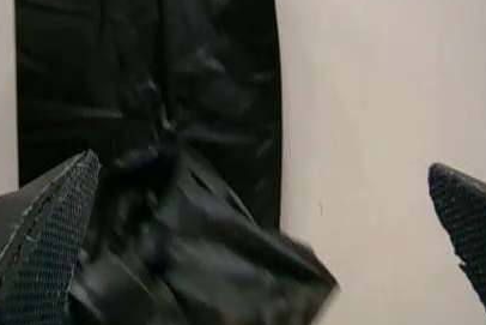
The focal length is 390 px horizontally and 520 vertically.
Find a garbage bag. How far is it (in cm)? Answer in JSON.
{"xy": [147, 43], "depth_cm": 48.0}
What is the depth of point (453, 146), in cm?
47.2
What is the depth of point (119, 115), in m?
0.483
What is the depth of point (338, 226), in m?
0.495
